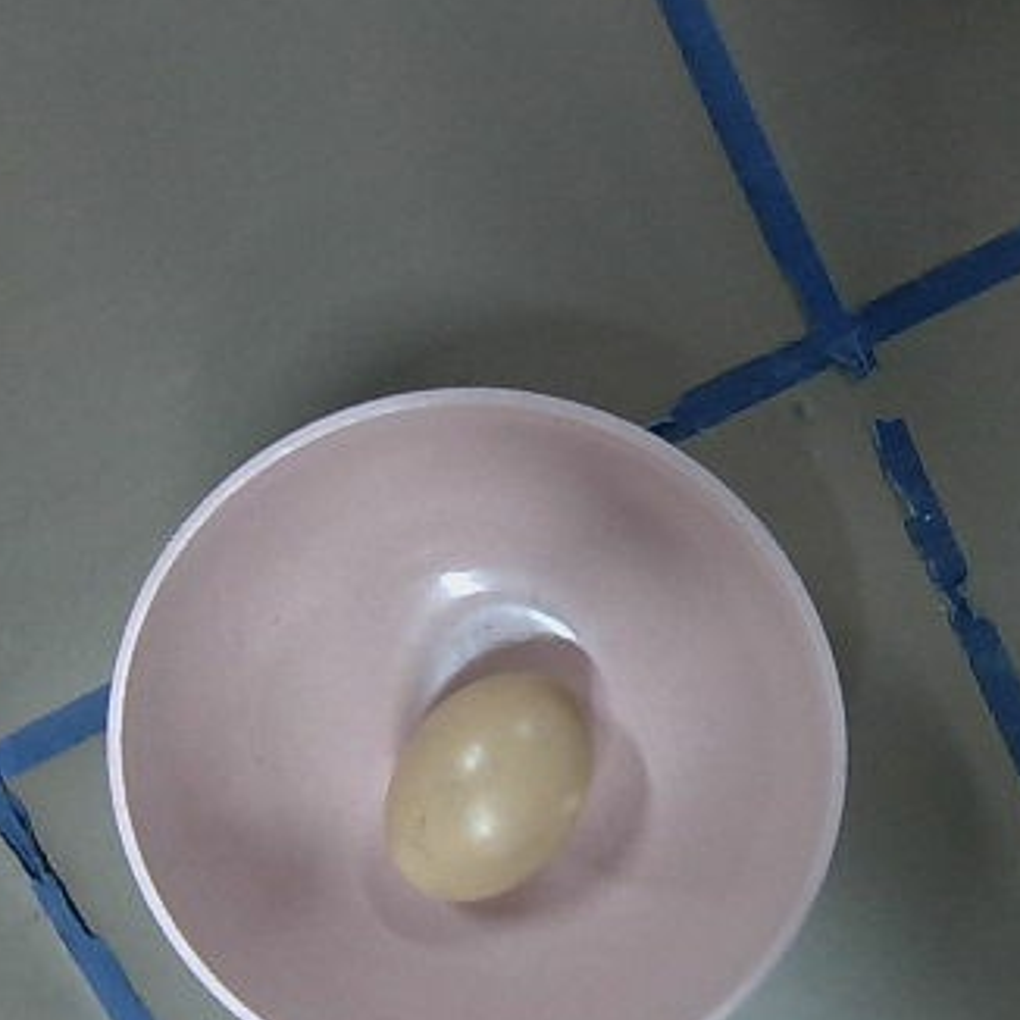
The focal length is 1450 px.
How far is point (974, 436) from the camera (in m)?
0.350
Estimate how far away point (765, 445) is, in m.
0.349
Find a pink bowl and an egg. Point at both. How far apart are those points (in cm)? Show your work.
Pink bowl: pixel (417, 542), depth ≈ 33.8 cm
Egg: pixel (486, 786), depth ≈ 32.5 cm
Offset in the image plane ≈ 5.9 cm
Depth offset = 33.8 - 32.5 = 1.3 cm
Total distance = sqrt(offset in the image plane^2 + depth offset^2) = sqrt(5.9^2 + 1.3^2) = 6.0 cm
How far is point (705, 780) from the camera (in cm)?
34.5
